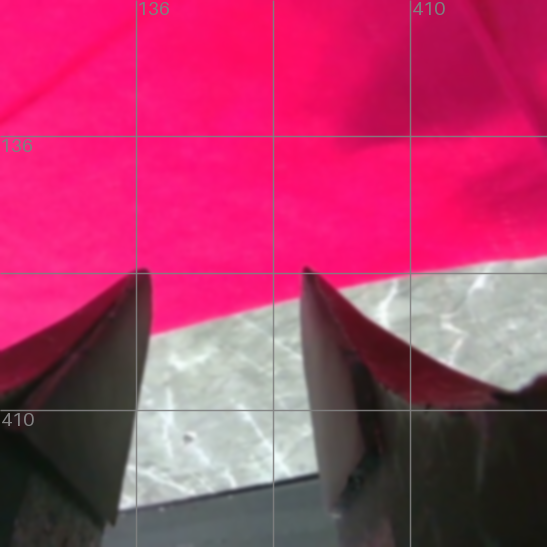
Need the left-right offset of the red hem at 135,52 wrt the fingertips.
1.0 inches left
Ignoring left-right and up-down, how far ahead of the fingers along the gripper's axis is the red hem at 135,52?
2.1 inches
